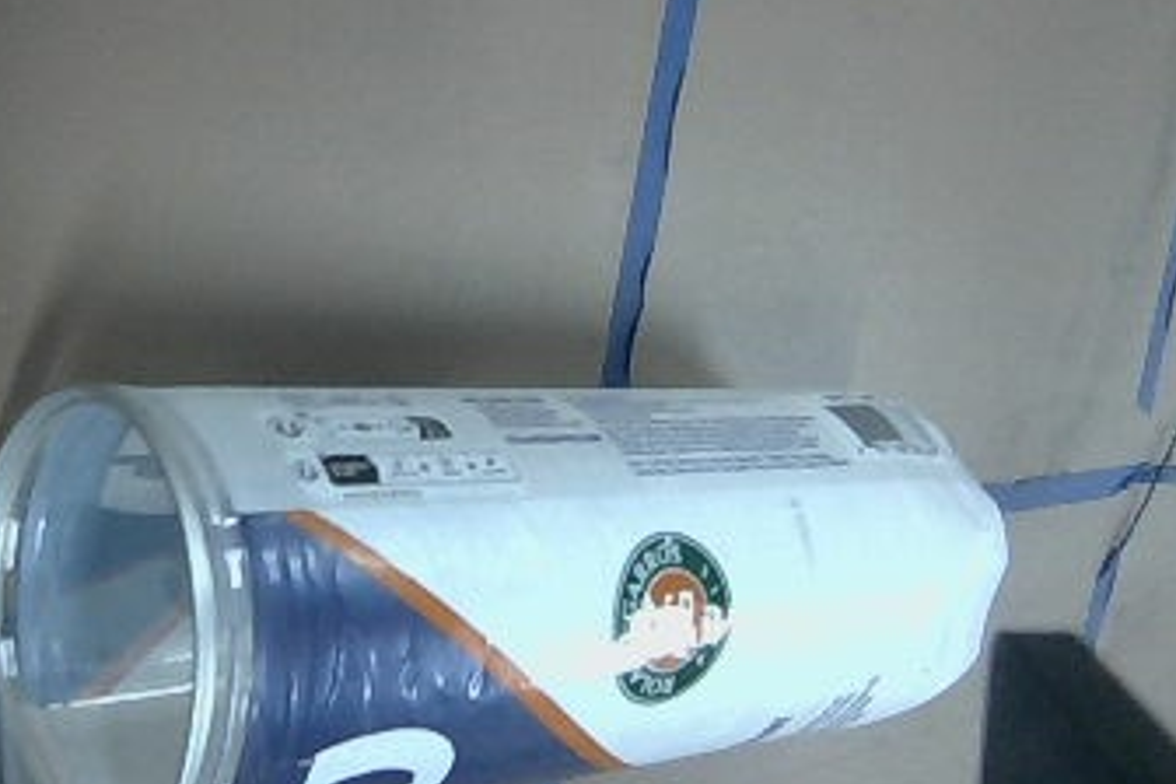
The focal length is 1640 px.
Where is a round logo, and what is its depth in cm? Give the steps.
Location: (673, 596)
Edge pixels: (672, 533), (672, 698)
Apparent size = 698 - 533 = 165 px
Actual size ≈ 2.9 cm
Depth = focal length × actual size / apparent size = 1640 × 2.9 / 165 = 28.8 cm
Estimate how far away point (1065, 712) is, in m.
0.13
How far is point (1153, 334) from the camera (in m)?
0.52
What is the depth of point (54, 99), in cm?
27.8
